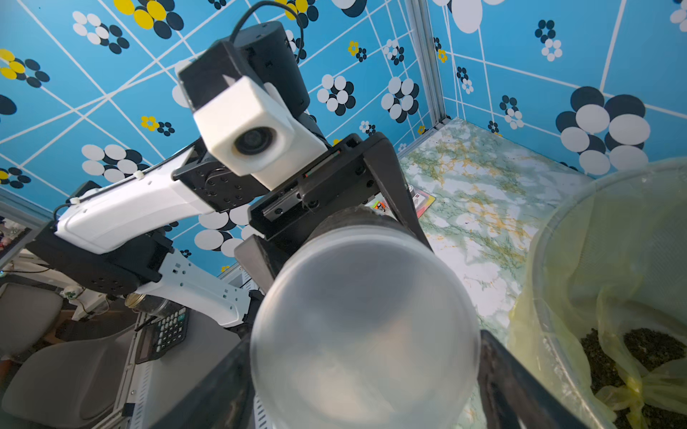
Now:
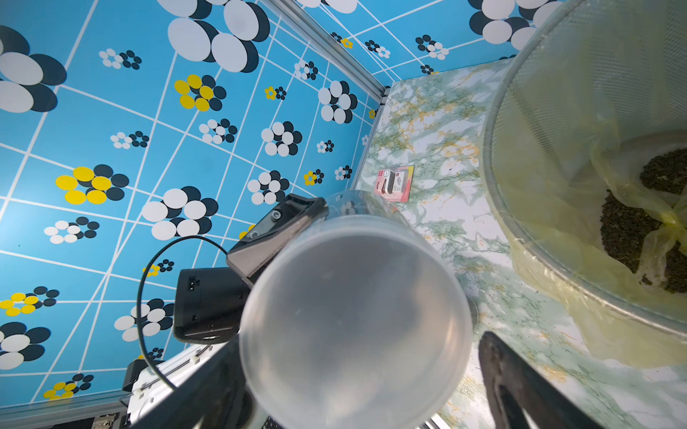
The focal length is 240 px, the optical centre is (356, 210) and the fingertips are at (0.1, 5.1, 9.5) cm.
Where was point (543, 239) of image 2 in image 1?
[564, 339]
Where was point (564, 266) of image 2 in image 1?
[574, 374]
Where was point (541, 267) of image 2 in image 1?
[553, 362]
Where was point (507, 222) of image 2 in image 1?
[538, 305]
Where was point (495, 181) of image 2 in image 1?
[543, 262]
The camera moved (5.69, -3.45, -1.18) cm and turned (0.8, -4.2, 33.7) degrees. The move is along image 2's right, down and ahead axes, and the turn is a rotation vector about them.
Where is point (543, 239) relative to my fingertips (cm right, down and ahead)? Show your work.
Match in image 1: (564, 339)
Lens distortion: small
Without the rotation = (564, 339) rotated by (-0.8, 4.2, -33.7) degrees = (639, 199)
Shift in x = 639 - 543 = 96 px
Pixels from centre = 639 - 356 = 283 px
Depth = (focal length * move right - pixels from centre * move ahead) / shift = (240 * 5.69 - 283 * (-1.18)) / 96 = (1365.6 - (-333.94)) / 96 = 1699.54 / 96 = 17.7 cm
Right of the camera = (x - centre x) * depth / focal length = (543 - 356) * 17.7 / 240 = 13.8 cm
Down from the camera = (y - centre y) * depth / focal length = (239 - 210) * 17.7 / 240 = 2.1 cm
From the fingertips = (right, down, depth) - fingertips = (13.8, 2.1, 17.7) - (0.1, 5.1, 9.5) = (13.7, -3.0, 8.2) cm
Between the fingers? no
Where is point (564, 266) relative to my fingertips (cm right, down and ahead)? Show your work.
Match in image 1: (574, 374)
Lens distortion: small
Without the rotation = (574, 374) rotated by (-0.8, 4.2, -33.7) degrees = (672, 225)
Shift in x = 672 - 564 = 108 px
Pixels from centre = 672 - 356 = 316 px
Depth = (focal length * move right - pixels from centre * move ahead) / shift = (240 * 5.69 - 316 * (-1.18)) / 108 = (1365.6 - (-372.88)) / 108 = 1738.48 / 108 = 16.1 cm
Right of the camera ≈ 13.9 cm
Down from the camera ≈ 3.6 cm
From the fingertips = (right, down, depth) - fingertips = (13.9, 3.6, 16.1) - (0.1, 5.1, 9.5) = (13.8, -1.5, 6.6) cm
Between the fingers? no
